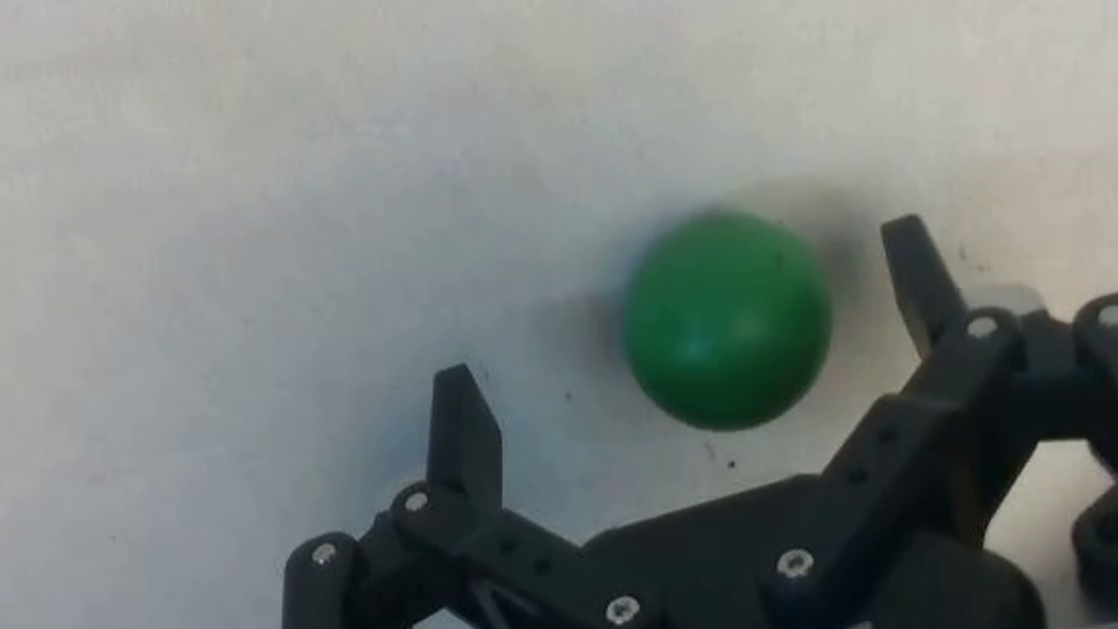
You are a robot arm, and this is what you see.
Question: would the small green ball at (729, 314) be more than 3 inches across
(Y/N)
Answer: N.

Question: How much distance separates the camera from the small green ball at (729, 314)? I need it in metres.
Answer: Looks like 0.225 metres.

